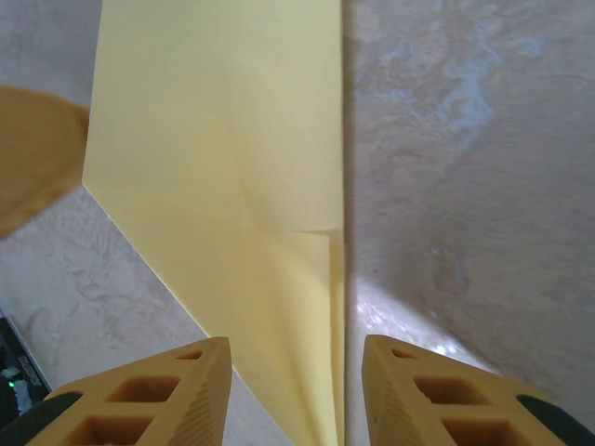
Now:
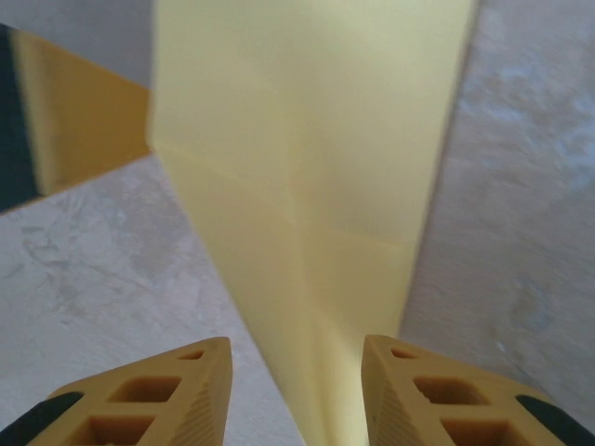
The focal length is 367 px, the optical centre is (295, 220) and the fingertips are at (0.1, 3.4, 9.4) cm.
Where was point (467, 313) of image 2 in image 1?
[398, 286]
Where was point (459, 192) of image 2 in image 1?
[370, 175]
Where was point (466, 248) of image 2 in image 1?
[385, 225]
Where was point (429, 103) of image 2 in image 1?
[330, 99]
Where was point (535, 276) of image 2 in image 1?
[446, 241]
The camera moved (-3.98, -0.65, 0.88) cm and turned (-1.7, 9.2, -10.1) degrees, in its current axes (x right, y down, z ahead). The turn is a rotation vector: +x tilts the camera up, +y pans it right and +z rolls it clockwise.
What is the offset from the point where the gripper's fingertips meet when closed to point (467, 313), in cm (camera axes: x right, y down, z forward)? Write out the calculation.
Same point in image 1: (398, 286)
Lens distortion: small
With the camera's turn undone = (398, 286) rotated by (1.7, -9.2, 10.1) degrees = (325, 284)
Disparity in x = 325 - 467 = -142 px
Pixels from centre = 325 - 295 = 30 px
Depth = (focal length · move right - pixels from centre · move ahead) / disparity = (367 · (-3.98) - 30 · 0.88) / (-142) = (-1460.66 - 26.4) / (-142) = -1487.06 / (-142) = 10.5 cm
Right of the camera = (x - centre x) · depth / focal length = (467 - 295) · 10.5 / 367 = 4.9 cm
Down from the camera = (y - centre y) · depth / focal length = (313 - 220) · 10.5 / 367 = 2.7 cm
From the fingertips = (right, down, depth) - fingertips = (4.9, 2.7, 10.5) - (0.1, 3.4, 9.4) = (4.8, -0.7, 1.1) cm
Between the fingers? maybe
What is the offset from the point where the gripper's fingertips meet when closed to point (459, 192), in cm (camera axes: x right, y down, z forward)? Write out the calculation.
Same point in image 1: (370, 175)
Lens distortion: small
With the camera's turn undone = (370, 175) rotated by (1.7, -9.2, 10.1) degrees = (318, 174)
Disparity in x = 318 - 459 = -141 px
Pixels from centre = 318 - 295 = 23 px
Depth = (focal length · move right - pixels from centre · move ahead) / disparity = (367 · (-3.98) - 23 · 0.88) / (-141) = (-1460.66 - 20.24) / (-141) = -1480.9 / (-141) = 10.5 cm
Right of the camera = (x - centre x) · depth / focal length = (459 - 295) · 10.5 / 367 = 4.7 cm
Down from the camera = (y - centre y) · depth / focal length = (192 - 220) · 10.5 / 367 = -0.8 cm
From the fingertips = (right, down, depth) - fingertips = (4.7, -0.8, 10.5) - (0.1, 3.4, 9.4) = (4.6, -4.2, 1.1) cm
Between the fingers? no
